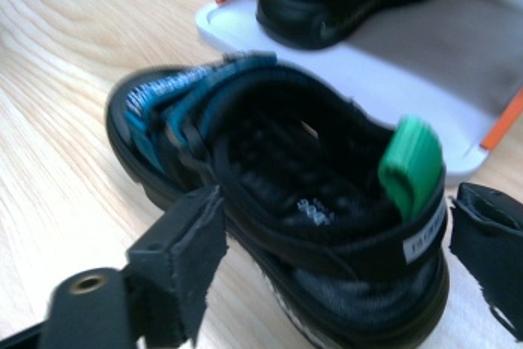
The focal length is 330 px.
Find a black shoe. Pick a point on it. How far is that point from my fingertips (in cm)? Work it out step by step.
Where the fingertips would meet: at (336, 204), depth ≈ 11.2 cm
Black shoe: at (237, 123), depth ≈ 10.7 cm
Ahead = object depth - fingertip depth = 10.7 - 11.2 = -0.5 cm
Right of the fingertips ≈ -3.3 cm
Down from the fingertips ≈ -2.7 cm
Total distance = √(ahead² + right² + down²) = √((-0.5)² + (-3.3)² + (-2.7)²) = 4.3 cm
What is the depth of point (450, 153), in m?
0.180
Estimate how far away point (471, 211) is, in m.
0.087
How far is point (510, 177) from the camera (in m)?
0.186
